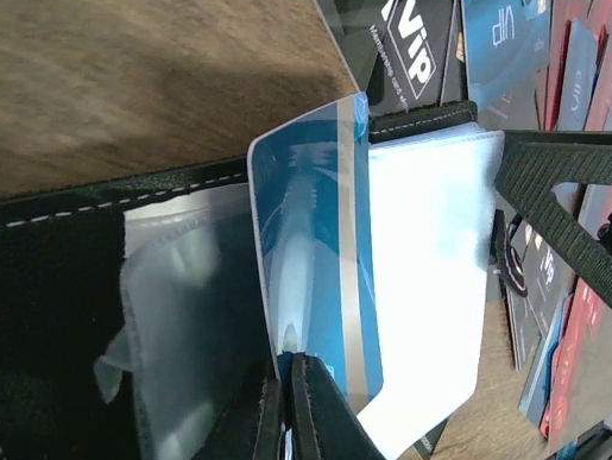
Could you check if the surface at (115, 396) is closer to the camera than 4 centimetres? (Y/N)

N.

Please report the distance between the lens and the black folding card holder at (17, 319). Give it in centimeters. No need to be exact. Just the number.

6

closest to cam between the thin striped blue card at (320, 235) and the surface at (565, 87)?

thin striped blue card at (320, 235)

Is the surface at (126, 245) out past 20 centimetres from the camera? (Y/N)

N.

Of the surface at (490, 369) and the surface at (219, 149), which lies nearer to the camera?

surface at (219, 149)

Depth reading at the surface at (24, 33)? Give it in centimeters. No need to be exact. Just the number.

6

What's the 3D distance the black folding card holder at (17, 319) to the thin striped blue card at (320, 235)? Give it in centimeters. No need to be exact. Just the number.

6

